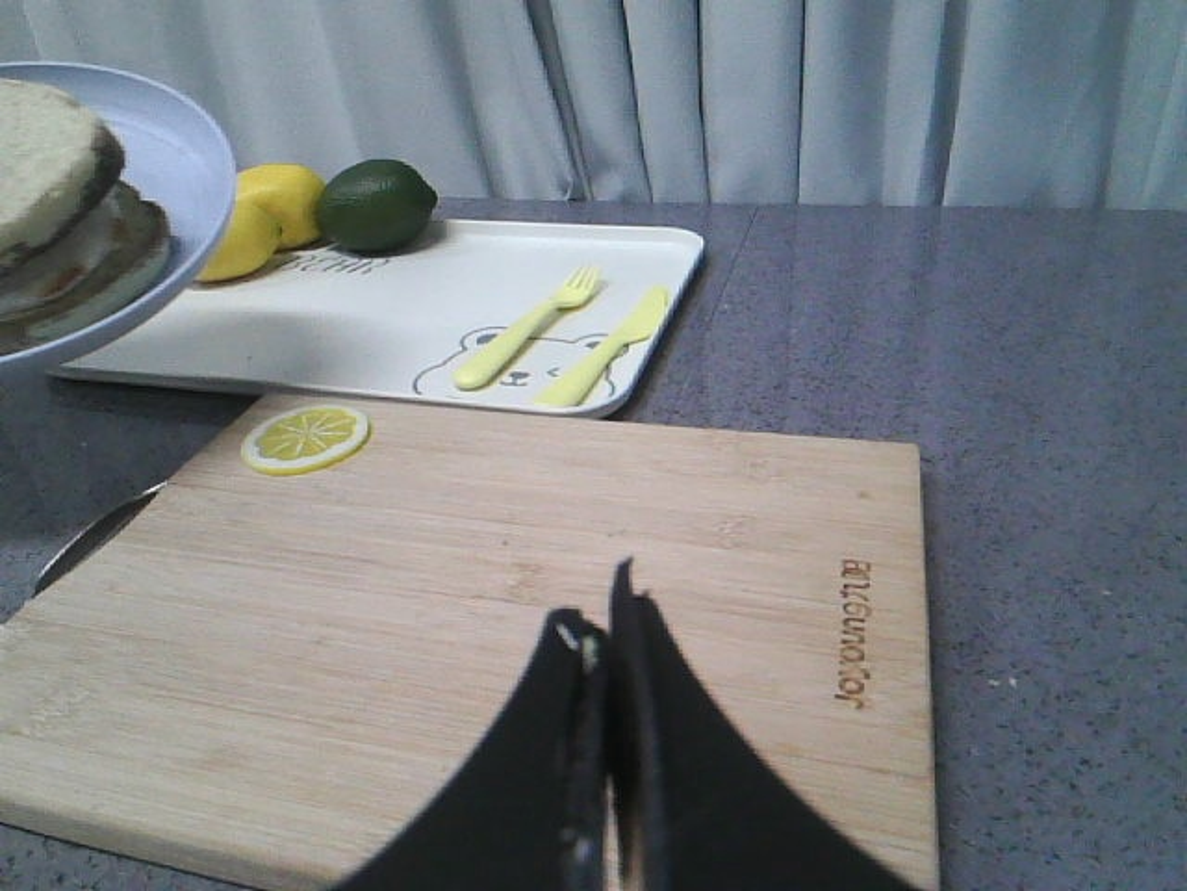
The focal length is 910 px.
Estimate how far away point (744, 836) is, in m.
0.07
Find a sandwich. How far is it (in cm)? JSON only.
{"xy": [84, 242], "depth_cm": 38.5}
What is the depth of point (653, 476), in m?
0.40
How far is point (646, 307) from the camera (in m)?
0.57
